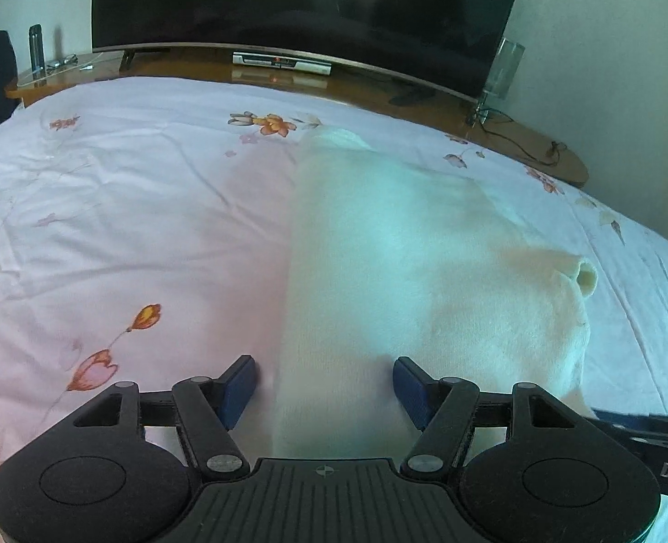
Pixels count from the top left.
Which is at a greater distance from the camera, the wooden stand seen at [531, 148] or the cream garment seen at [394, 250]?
wooden stand
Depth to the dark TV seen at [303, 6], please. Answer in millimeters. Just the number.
661
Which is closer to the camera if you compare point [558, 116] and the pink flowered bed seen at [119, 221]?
pink flowered bed seen at [119, 221]
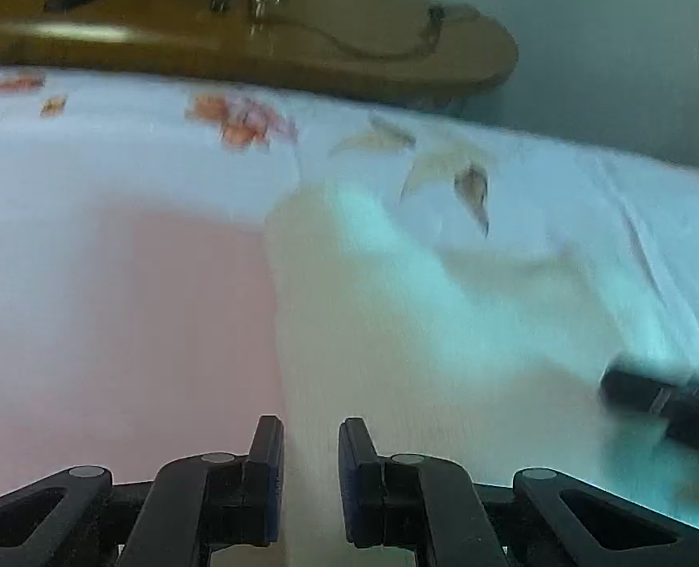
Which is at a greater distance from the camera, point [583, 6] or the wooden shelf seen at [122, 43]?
point [583, 6]
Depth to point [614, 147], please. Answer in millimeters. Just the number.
1317
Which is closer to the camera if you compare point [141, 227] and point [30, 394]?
point [30, 394]
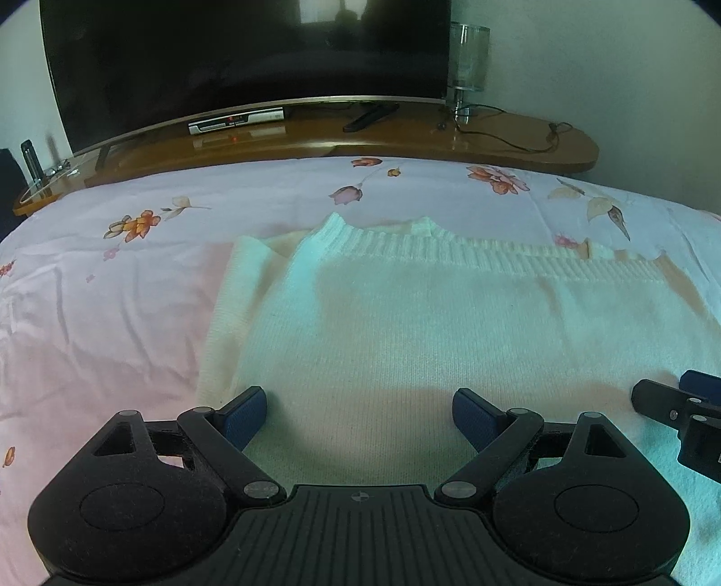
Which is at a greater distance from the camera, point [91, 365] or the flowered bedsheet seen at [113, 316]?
flowered bedsheet seen at [113, 316]
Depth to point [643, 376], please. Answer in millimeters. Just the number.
158
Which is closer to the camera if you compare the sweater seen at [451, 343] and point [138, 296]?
sweater seen at [451, 343]
